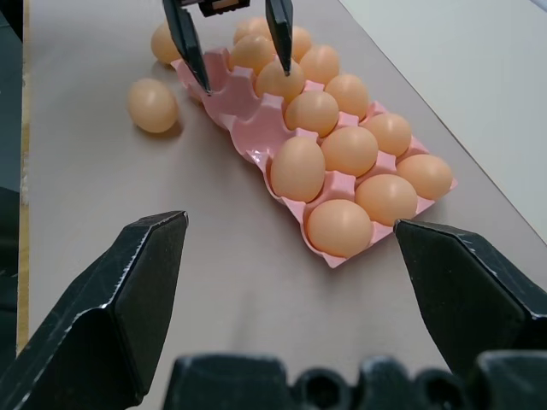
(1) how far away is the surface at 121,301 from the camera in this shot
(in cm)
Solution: 5.8 cm
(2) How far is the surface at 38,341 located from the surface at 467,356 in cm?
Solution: 8.0 cm
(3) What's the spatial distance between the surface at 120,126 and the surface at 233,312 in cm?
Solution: 18.6 cm
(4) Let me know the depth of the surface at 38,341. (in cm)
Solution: 5.1 cm
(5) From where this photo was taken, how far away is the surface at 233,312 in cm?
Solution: 20.9 cm
